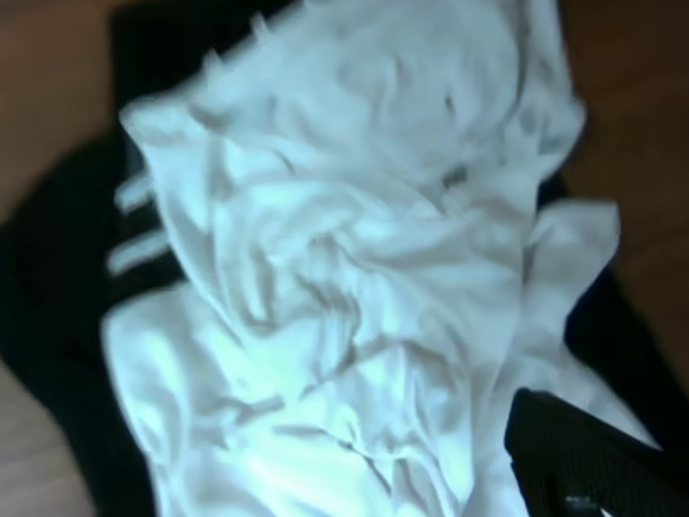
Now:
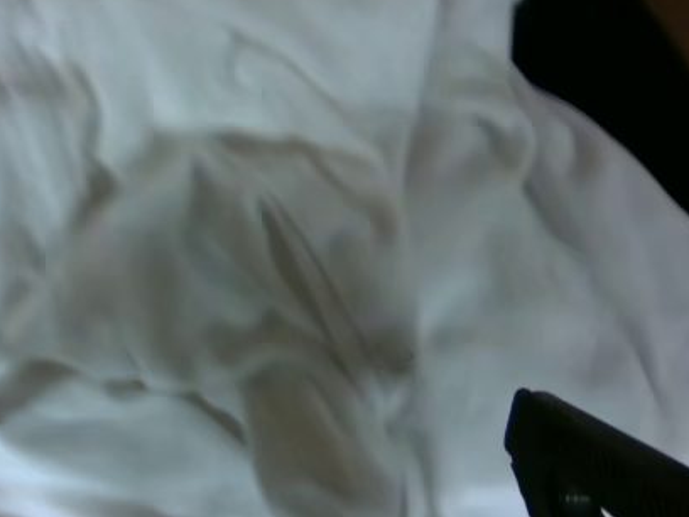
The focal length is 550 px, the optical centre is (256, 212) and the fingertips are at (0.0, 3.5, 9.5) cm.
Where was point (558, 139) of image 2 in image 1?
[584, 389]
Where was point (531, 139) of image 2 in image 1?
[568, 385]
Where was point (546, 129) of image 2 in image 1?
[578, 382]
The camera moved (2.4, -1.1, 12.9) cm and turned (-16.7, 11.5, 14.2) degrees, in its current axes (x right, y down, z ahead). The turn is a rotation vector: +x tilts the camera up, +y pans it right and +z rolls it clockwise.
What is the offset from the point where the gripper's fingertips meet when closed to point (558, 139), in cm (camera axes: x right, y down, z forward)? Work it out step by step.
Match in image 1: (584, 389)
Lens distortion: small
With the camera's turn undone = (584, 389) rotated by (16.7, -11.5, -14.2) degrees = (453, 154)
Parallax in x = 453 − 558 = -105 px
Pixels from centre = 453 − 256 = 197 px
Depth = (focal length × move right − pixels from centre × move ahead) / parallax = (550 × 2.4 − 197 × 12.9) / (-105) = (1320 − 2541.3) / (-105) = -1221.3 / (-105) = 11.6 cm
Right of the camera = (x − centre x) × depth / focal length = (558 − 256) × 11.6 / 550 = 6.4 cm
Down from the camera = (y − centre y) × depth / focal length = (139 − 212) × 11.6 / 550 = -1.5 cm
Offset = (right, down, depth) − fingertips = (6.4, -1.5, 11.6) − (0.0, 3.5, 9.5) = (6.4, -5.0, 2.1) cm
Between the fingers? no
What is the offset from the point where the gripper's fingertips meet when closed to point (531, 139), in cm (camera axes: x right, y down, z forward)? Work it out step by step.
Match in image 1: (568, 385)
Lens distortion: small
With the camera's turn undone = (568, 385) rotated by (16.7, -11.5, -14.2) degrees = (439, 154)
Parallax in x = 439 − 531 = -92 px
Pixels from centre = 439 − 256 = 183 px
Depth = (focal length × move right − pixels from centre × move ahead) / parallax = (550 × 2.4 − 183 × 12.9) / (-92) = (1320 − 2360.7) / (-92) = -1040.7 / (-92) = 11.3 cm
Right of the camera = (x − centre x) × depth / focal length = (531 − 256) × 11.3 / 550 = 5.7 cm
Down from the camera = (y − centre y) × depth / focal length = (139 − 212) × 11.3 / 550 = -1.5 cm
Offset = (right, down, depth) − fingertips = (5.7, -1.5, 11.3) − (0.0, 3.5, 9.5) = (5.7, -5.0, 1.8) cm
Between the fingers? no
